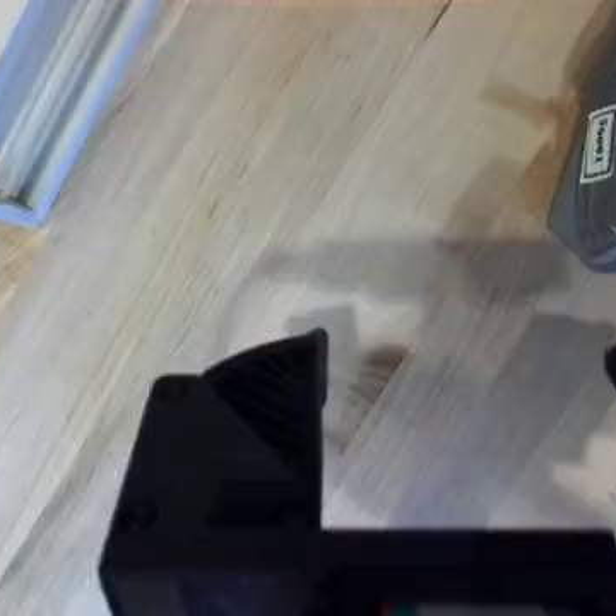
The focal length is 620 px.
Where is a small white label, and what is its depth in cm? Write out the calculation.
Location: (598, 165)
Endpoints: (596, 180), (605, 109)
Apparent size = √((605 - 596)² + (180 - 109)²) = 72 px
Real size ≈ 3.8 cm
Distance = focal length · real size / apparent size = 620 · 3.8 / 72 = 32.7 cm
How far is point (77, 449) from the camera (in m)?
0.390
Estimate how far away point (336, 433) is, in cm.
36.8
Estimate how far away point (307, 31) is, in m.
0.377
